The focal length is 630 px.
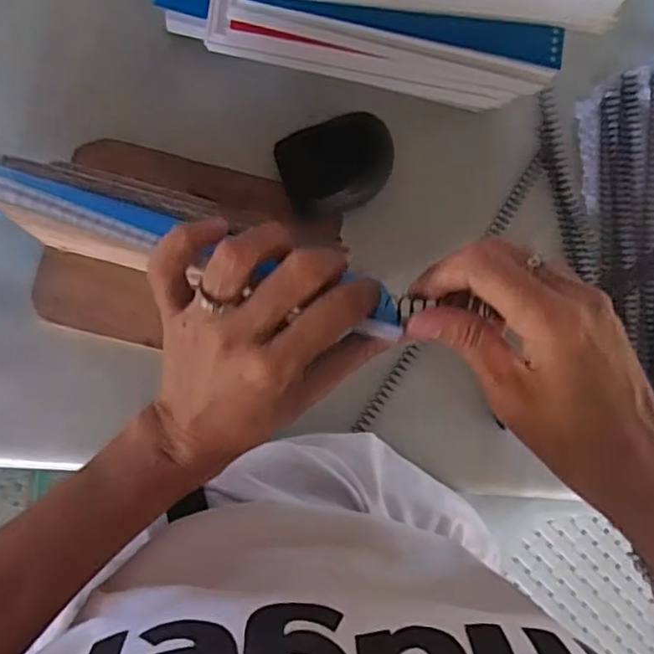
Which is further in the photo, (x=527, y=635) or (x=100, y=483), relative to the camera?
(x=100, y=483)

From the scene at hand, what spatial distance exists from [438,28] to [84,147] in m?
0.248

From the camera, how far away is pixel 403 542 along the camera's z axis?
32.3cm

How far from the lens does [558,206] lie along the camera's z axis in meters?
0.498

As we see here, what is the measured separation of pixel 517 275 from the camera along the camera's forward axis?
0.819 ft

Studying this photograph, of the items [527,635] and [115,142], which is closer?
[527,635]

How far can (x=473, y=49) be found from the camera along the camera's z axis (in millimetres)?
401

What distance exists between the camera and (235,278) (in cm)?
25.3

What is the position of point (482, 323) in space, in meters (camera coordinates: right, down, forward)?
(0.068, -0.001, 0.275)

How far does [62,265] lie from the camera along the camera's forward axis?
17.49 inches

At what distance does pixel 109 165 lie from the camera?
0.442 meters

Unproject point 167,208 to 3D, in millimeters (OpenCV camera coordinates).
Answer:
(-88, -66, 353)

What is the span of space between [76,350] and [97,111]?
16.9 cm

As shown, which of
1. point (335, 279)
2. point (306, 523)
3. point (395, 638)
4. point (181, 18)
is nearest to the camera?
point (395, 638)

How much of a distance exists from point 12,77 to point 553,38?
14.36 inches

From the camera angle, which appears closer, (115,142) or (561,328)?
(561,328)

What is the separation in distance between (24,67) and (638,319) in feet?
1.626

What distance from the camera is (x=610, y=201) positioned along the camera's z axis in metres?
0.509

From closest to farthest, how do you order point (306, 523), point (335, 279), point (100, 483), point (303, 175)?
point (335, 279)
point (100, 483)
point (306, 523)
point (303, 175)

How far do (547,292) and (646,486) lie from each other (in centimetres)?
8.9

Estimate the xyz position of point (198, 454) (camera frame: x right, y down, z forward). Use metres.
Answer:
(-0.062, 0.061, 0.303)

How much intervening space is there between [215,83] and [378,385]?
25.7 centimetres

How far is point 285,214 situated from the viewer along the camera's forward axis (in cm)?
46.0
